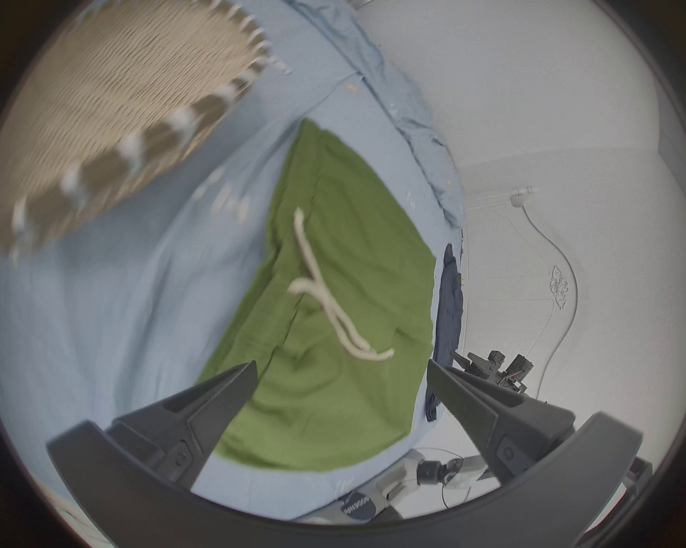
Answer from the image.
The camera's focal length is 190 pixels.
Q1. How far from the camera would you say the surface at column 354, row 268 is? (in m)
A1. It's 0.21 metres away.

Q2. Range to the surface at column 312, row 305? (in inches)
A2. It's 6 inches away.

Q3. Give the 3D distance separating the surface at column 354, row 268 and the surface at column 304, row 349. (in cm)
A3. Looks like 11 centimetres.

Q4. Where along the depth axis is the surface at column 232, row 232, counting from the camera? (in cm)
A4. Roughly 14 centimetres.

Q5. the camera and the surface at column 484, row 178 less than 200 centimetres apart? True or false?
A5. True.

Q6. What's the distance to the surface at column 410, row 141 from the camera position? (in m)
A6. The surface at column 410, row 141 sits about 0.47 metres away.

